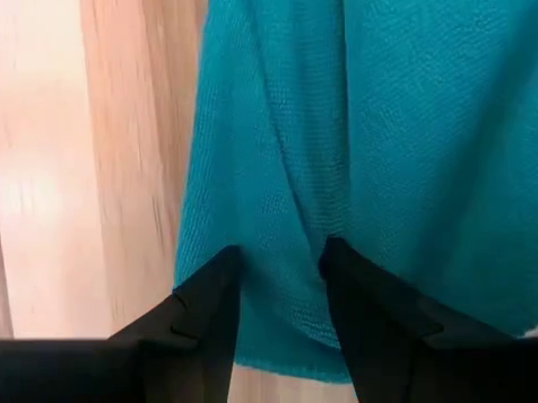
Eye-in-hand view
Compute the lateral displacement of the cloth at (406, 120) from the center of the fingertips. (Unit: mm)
right 28
